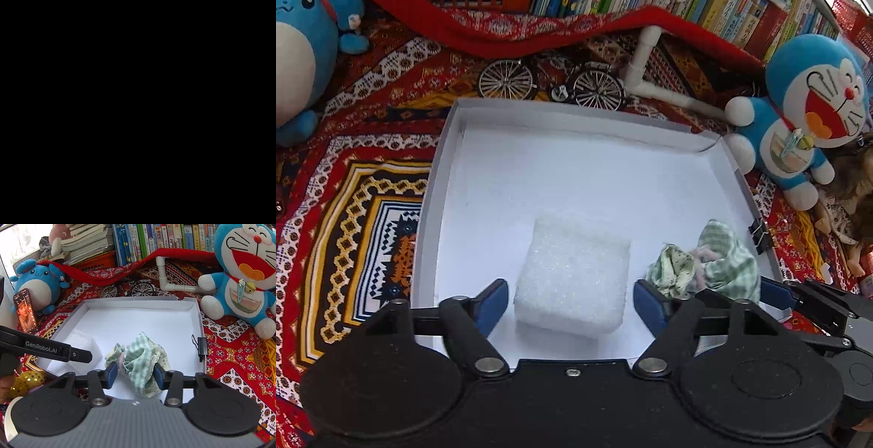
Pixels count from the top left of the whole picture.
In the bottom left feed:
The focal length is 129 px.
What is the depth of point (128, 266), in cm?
35.4
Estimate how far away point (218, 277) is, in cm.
21.5
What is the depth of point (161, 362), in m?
0.141
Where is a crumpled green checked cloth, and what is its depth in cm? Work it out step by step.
Position in the image: (143, 360)
Opposite edges: (129, 378), (158, 344)
Apparent size = √((158 - 129)² + (378 - 344)²) = 45 px
Real size ≈ 5.2 cm
Distance = focal length × real size / apparent size = 129 × 5.2 / 45 = 14.9 cm
